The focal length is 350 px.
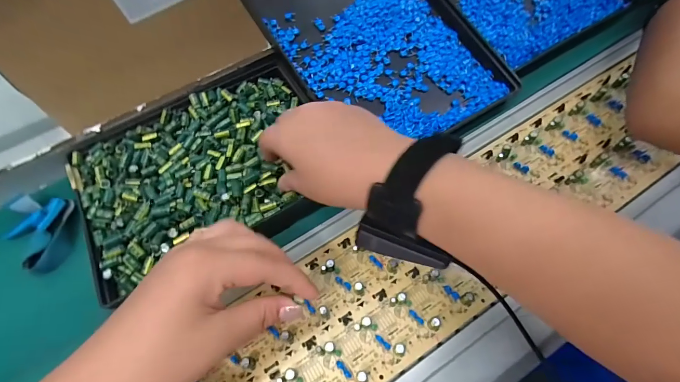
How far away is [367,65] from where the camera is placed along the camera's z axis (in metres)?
0.37

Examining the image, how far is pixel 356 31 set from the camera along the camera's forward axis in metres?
0.38

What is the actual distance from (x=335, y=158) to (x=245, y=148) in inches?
5.35

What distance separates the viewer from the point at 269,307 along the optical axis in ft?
0.71

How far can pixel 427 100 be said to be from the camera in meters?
0.36

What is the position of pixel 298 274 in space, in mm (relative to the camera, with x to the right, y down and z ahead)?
(-27, 53, 220)

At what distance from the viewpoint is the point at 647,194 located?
32.8cm

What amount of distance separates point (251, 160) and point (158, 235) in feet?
0.34

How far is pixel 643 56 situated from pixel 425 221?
247 mm

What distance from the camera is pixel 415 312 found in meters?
0.29

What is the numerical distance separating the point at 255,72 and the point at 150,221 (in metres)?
0.19

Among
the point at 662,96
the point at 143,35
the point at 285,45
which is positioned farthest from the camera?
the point at 143,35

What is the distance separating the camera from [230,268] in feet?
0.65

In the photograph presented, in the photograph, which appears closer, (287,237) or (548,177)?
(287,237)

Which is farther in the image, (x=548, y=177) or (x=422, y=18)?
(x=422, y=18)

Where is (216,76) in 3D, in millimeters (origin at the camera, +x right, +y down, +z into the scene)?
(-129, -119, 361)

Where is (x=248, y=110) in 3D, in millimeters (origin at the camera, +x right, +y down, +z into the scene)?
(-91, -80, 346)

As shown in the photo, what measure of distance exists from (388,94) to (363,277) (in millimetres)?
187

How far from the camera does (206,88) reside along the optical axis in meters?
0.35

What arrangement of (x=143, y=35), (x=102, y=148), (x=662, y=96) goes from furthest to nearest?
(x=143, y=35) → (x=102, y=148) → (x=662, y=96)

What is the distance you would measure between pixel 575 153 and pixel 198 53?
571 mm

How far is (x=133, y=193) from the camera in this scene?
30.4 centimetres

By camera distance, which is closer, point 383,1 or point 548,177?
point 548,177
